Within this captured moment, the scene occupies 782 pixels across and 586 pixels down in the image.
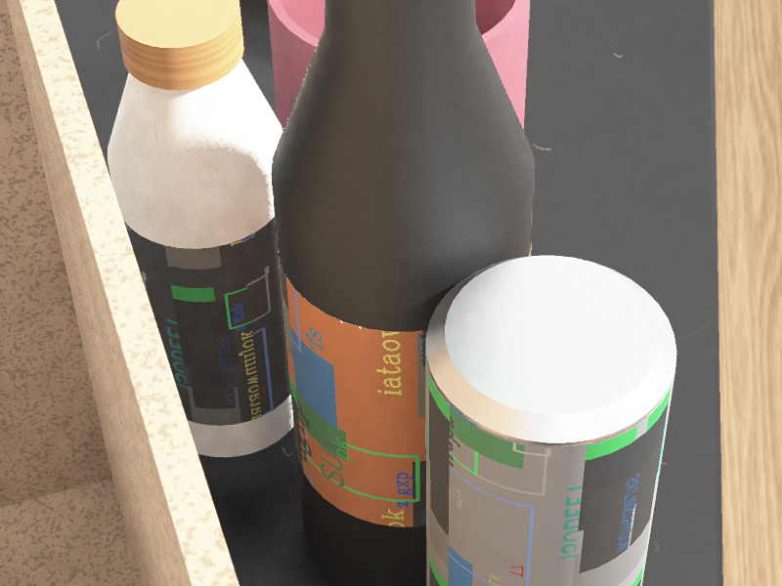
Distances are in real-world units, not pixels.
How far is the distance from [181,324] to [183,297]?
0.011m

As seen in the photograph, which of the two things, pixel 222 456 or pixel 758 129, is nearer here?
pixel 222 456

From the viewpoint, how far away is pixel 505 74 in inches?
19.54

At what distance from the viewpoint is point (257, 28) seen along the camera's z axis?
0.653 metres

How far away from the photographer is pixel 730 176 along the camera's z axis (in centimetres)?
188.6

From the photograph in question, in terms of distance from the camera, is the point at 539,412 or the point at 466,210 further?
the point at 466,210

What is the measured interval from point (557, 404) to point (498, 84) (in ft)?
0.238

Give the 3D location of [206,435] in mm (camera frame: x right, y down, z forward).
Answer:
(-54, 41, 508)

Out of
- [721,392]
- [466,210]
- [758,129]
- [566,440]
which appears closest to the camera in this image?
[566,440]

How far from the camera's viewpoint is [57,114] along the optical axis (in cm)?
28.6

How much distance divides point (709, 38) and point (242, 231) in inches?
10.23

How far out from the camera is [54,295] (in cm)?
44.8

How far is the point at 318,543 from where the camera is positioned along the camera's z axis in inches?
18.74

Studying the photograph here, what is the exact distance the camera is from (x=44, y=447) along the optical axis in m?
0.488

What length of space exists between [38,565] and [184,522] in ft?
0.886

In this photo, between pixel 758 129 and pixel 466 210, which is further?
pixel 758 129

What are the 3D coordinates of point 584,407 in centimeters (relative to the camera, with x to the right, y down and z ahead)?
(3.9, 2.3, 35.3)

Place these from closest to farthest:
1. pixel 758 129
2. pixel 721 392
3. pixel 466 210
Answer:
pixel 466 210, pixel 721 392, pixel 758 129

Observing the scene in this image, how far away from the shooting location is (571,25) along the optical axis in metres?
0.651

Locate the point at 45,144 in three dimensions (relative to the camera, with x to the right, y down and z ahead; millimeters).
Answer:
(-72, -31, 362)

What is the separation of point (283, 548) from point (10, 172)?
0.141 m

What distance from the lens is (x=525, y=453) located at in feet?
1.166

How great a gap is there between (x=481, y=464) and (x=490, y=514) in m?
0.016
